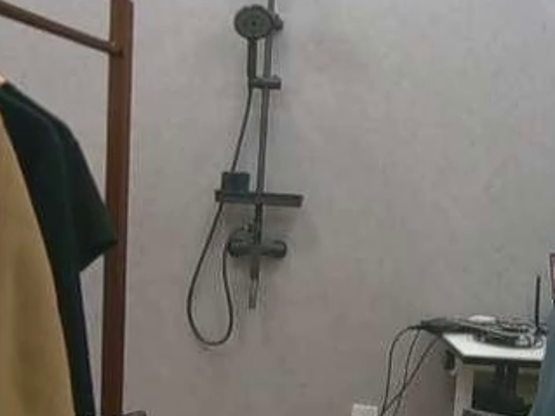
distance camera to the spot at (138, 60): 2.25 metres
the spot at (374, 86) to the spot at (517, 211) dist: 0.62 metres
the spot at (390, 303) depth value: 2.27 metres
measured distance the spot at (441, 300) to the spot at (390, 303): 0.17 metres
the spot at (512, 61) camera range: 2.26 metres
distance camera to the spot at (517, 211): 2.26 metres
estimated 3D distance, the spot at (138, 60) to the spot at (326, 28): 0.61 metres
